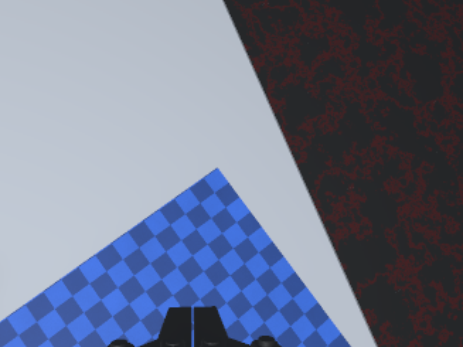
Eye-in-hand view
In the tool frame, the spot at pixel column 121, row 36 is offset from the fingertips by five centimetres to the left, fifteen centimetres up and fifteen centimetres forward.
